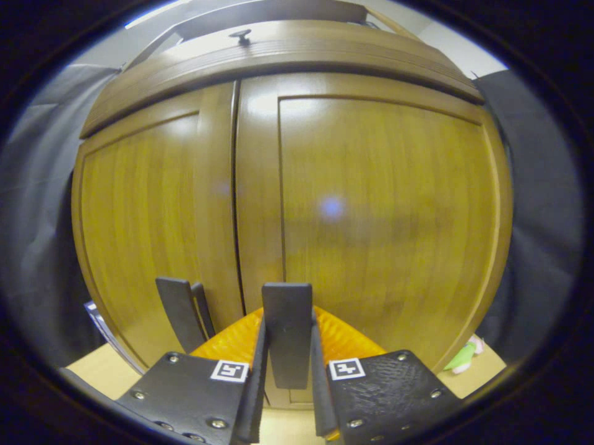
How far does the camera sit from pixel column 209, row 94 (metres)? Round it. 0.13 m
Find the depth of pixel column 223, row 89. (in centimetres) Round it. 13 cm
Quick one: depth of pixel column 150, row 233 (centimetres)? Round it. 15 cm
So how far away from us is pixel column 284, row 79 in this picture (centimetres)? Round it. 12 cm
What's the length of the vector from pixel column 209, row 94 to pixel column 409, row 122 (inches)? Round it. 7 in
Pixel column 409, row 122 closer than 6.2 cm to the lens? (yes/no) No
